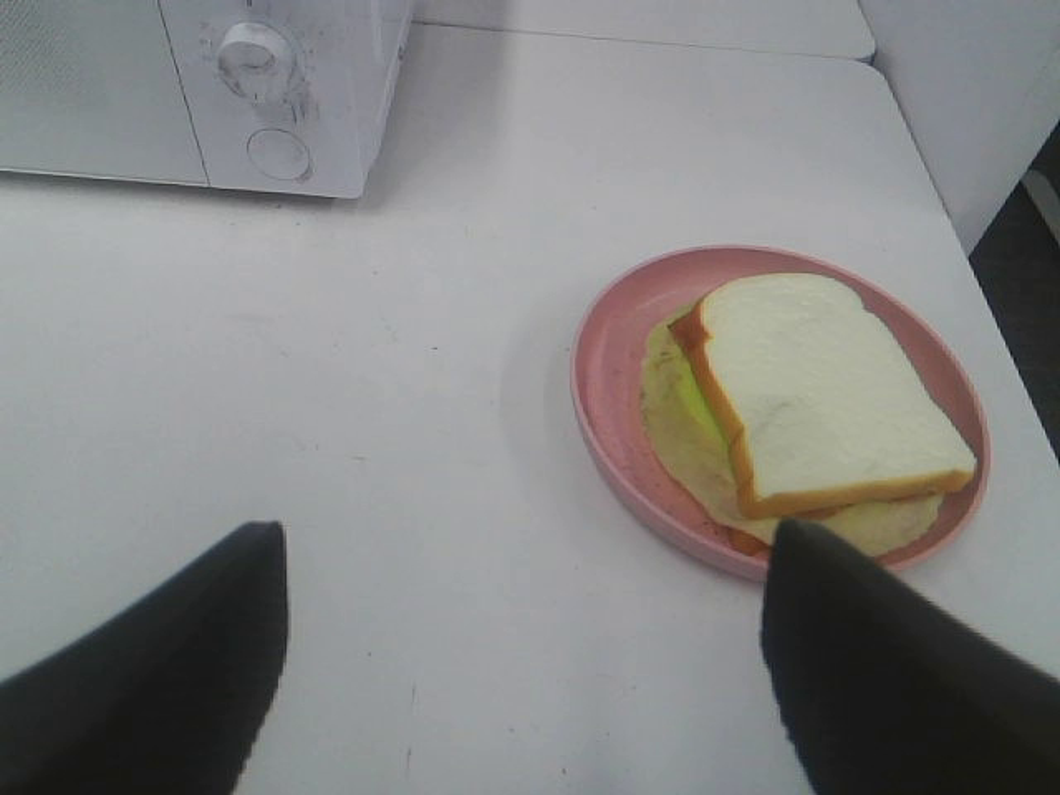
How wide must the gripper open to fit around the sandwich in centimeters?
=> 13.0
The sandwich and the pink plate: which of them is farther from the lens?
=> pink plate
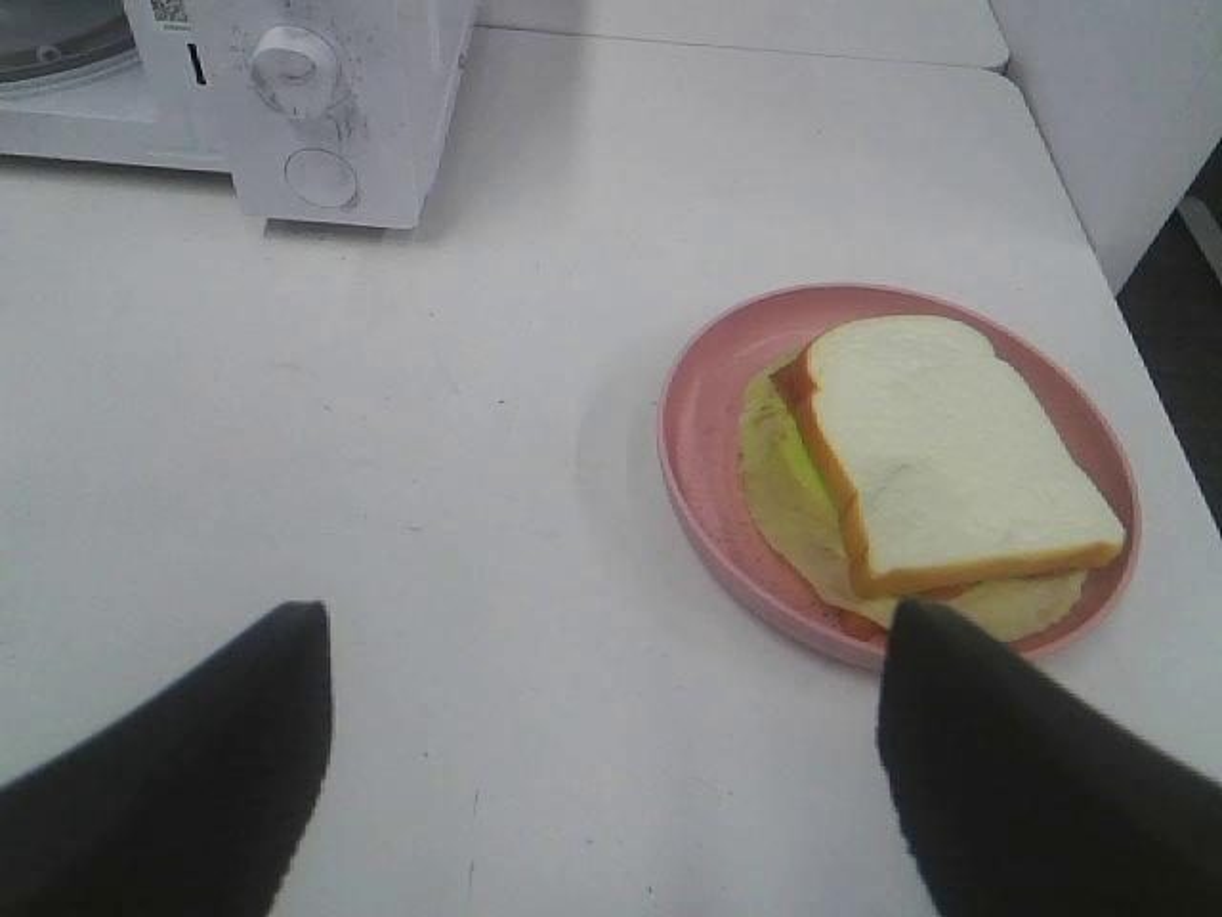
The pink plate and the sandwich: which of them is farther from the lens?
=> pink plate
